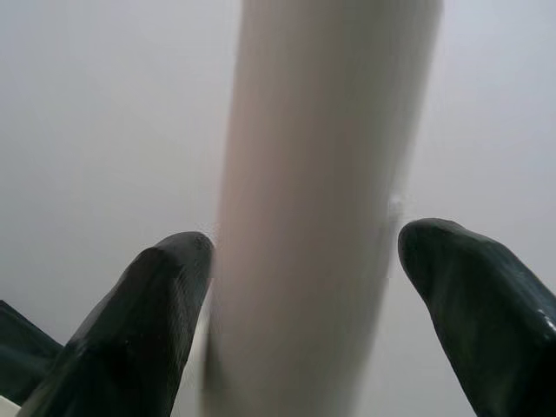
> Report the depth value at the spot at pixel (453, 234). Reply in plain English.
The depth at the spot at pixel (453, 234) is 8.1 centimetres.
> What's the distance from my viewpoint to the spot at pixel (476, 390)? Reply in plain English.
The camera sees the spot at pixel (476, 390) at a depth of 6.9 centimetres.
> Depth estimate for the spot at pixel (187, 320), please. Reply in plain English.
Along the camera's viewing axis, the spot at pixel (187, 320) is 7.7 centimetres out.
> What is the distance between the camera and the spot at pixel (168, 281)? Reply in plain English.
The distance between the lens and the spot at pixel (168, 281) is 6.8 centimetres.
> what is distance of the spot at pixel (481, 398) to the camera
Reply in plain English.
From the lens, the spot at pixel (481, 398) is about 6.8 centimetres away.
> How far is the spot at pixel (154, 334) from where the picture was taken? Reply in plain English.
Judging by eye, the spot at pixel (154, 334) is 6.3 centimetres from the camera.
